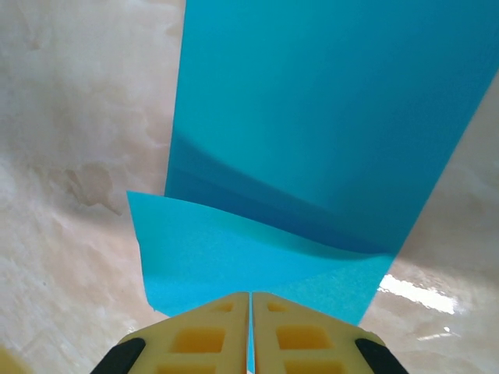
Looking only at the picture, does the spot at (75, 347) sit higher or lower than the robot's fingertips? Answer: Lower.
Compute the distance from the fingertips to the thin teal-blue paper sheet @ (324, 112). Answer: 6.5 cm.
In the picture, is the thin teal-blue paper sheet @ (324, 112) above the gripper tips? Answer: Yes.
